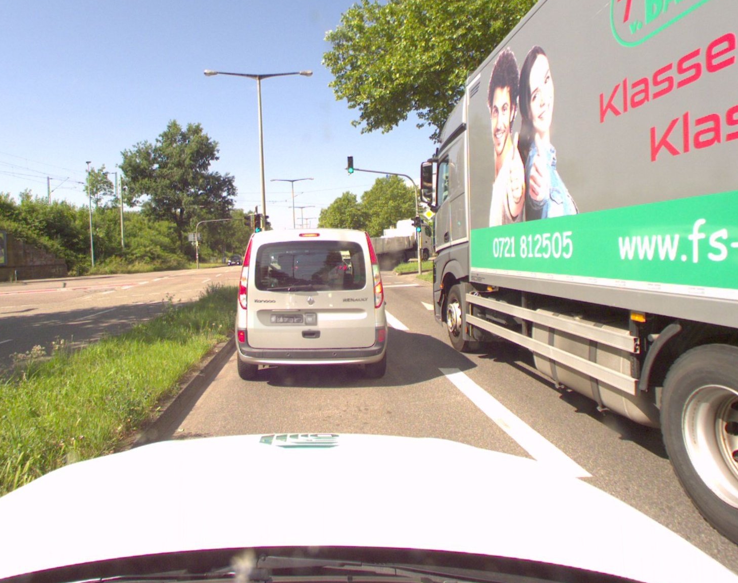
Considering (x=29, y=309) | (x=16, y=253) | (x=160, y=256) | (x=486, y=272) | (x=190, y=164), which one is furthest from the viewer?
(x=190, y=164)

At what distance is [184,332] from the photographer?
279 inches

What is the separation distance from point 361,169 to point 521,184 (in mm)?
19932

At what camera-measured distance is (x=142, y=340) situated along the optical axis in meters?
6.54

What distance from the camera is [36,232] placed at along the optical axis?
39.3 m

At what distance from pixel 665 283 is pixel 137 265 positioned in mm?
48084

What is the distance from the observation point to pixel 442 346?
7.85m

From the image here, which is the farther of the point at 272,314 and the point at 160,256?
the point at 160,256

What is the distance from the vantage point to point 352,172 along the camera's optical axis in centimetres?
2370

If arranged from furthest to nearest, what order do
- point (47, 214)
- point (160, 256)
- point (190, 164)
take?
point (190, 164) → point (160, 256) → point (47, 214)

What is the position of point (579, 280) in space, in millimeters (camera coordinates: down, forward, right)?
(-103, 4150, 1601)

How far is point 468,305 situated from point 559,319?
250 cm

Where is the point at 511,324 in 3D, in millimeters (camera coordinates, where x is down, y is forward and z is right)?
(368, 6231, 1636)

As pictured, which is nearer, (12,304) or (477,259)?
(477,259)

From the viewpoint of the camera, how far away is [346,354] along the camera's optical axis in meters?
5.44

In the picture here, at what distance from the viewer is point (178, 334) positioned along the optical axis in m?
6.99

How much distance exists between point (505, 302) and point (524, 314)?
799 mm

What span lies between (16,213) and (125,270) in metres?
10.9

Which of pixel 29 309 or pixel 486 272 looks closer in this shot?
pixel 486 272

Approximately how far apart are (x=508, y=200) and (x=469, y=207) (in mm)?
1412

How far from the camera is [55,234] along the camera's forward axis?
1613 inches

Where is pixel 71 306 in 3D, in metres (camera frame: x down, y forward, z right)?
(0.57, 16.17, -10.62)

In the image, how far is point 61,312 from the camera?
47.0 feet
